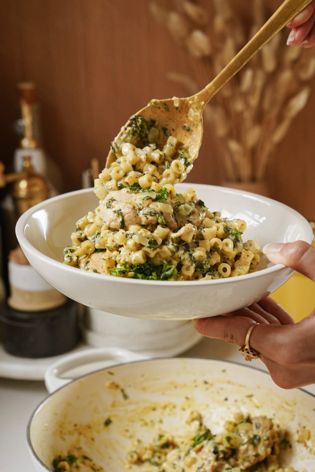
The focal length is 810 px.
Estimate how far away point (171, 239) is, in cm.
54.4
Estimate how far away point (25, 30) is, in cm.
99.3
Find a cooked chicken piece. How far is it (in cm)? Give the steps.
Location: (135, 210)
Edge pixels: (99, 207), (173, 214)
Size in the image = sqrt((173 - 99)^2 + (214 - 207)^2) = 74 px
True size ≈ 5.1 cm
Depth = focal length * true size / size in the image = 810 * 5.1 / 74 = 55.8 cm
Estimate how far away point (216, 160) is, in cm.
106.6
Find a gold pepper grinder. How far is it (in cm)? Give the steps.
Location: (28, 188)
Edge pixels: (19, 216), (30, 156)
Size in the image = sqrt((30 - 19)^2 + (216 - 156)^2) = 61 px
True size ≈ 7.0 cm
Depth = focal length * true size / size in the image = 810 * 7.0 / 61 = 93.0 cm
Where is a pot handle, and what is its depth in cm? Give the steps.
Location: (86, 361)
Edge pixels: (44, 377), (147, 356)
Size in the image = sqrt((147 - 44)^2 + (377 - 356)^2) = 105 px
True size ≈ 9.6 cm
Depth = focal length * true size / size in the image = 810 * 9.6 / 105 = 74.1 cm
